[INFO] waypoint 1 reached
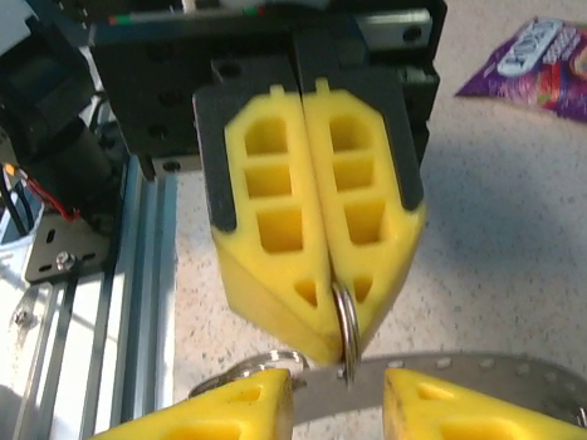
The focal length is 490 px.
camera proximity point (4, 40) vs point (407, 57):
point (407, 57)
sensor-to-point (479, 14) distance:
21.2 inches
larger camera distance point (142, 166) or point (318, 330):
point (142, 166)
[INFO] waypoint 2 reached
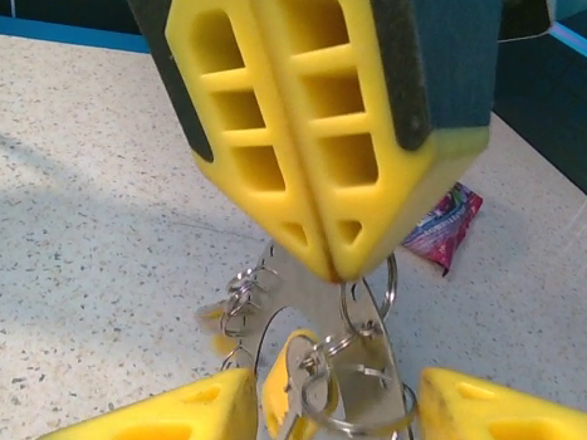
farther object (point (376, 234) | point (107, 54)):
point (107, 54)
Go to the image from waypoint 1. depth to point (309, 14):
5.6 inches
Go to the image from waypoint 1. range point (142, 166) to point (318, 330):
3.7 inches
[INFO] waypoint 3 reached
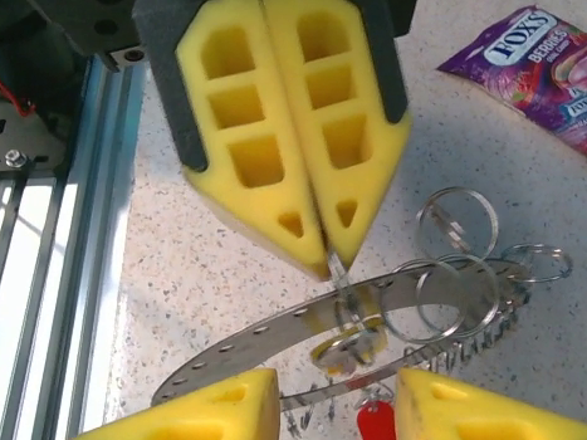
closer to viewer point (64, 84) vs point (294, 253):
point (294, 253)
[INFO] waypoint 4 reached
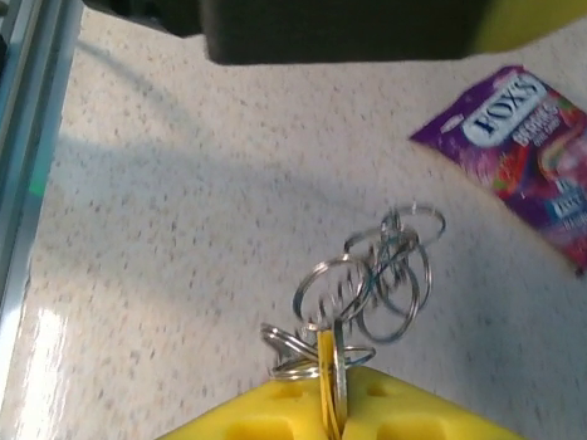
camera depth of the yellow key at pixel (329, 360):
3.2 inches
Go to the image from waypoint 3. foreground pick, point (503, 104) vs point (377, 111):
point (377, 111)
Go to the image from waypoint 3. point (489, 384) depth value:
12.0 inches
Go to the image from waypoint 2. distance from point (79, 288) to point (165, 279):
2.0 inches
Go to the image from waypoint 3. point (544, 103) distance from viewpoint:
15.8 inches
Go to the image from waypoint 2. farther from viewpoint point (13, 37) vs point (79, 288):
point (13, 37)
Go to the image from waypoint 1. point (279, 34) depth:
5.2 inches
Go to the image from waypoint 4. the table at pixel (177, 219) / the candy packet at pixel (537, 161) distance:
10.5 inches
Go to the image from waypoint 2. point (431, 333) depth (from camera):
14.0 inches
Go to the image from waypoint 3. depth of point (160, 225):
14.4 inches
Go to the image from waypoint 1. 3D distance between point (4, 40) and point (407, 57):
11.7 inches
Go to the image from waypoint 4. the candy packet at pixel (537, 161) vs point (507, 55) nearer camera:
the candy packet at pixel (537, 161)
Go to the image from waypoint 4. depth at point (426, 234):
13.9 inches
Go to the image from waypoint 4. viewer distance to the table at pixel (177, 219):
13.5 inches
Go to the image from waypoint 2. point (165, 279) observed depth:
12.9 inches
